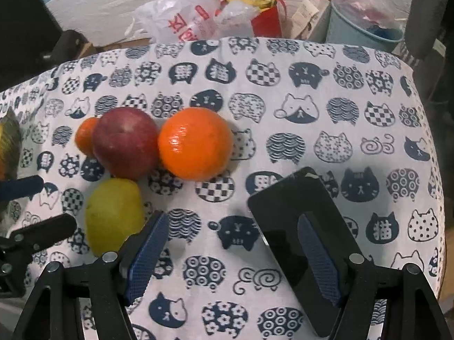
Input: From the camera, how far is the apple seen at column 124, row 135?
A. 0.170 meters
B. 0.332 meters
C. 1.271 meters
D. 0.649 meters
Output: A
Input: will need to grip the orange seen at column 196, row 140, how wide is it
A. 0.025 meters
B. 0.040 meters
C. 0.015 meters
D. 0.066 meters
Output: D
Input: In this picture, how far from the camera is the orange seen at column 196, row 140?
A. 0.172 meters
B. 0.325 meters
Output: A
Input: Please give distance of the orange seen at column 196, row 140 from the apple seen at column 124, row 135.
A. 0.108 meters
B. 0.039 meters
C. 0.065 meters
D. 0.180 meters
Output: C
